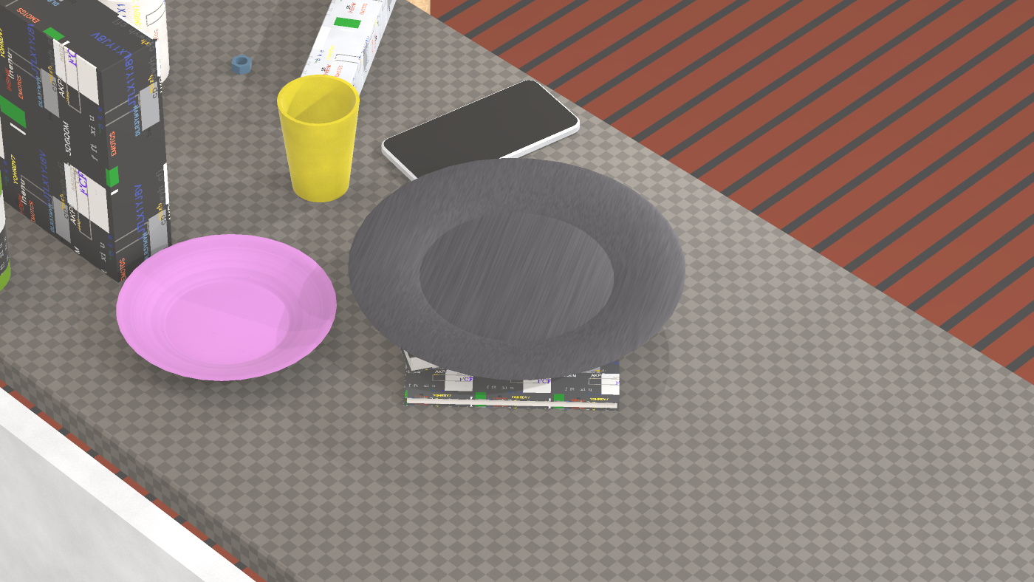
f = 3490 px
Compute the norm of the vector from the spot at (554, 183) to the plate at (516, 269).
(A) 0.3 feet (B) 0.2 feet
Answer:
A
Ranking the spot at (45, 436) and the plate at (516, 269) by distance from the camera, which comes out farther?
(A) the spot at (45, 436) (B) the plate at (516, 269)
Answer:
B
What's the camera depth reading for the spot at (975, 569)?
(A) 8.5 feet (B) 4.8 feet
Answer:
A
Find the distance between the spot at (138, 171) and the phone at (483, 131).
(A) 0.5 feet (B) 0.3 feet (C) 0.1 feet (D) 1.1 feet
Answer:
D
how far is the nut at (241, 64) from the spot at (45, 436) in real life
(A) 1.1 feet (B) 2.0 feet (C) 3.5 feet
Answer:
C
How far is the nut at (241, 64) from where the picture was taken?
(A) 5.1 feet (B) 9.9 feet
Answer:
B
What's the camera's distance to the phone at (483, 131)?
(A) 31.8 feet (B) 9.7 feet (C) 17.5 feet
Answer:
B
